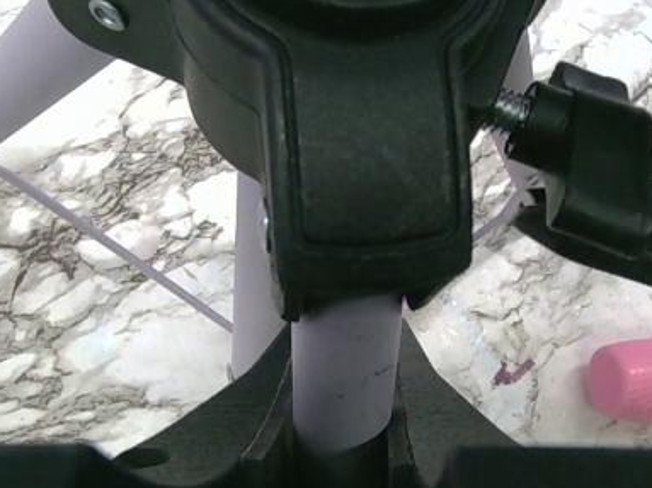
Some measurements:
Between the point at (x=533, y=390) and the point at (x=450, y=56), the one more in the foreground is the point at (x=450, y=56).
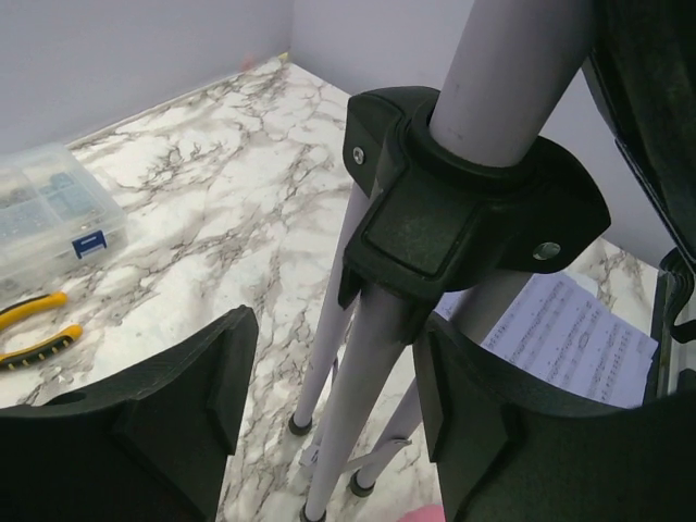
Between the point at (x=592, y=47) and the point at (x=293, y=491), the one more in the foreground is the point at (x=592, y=47).
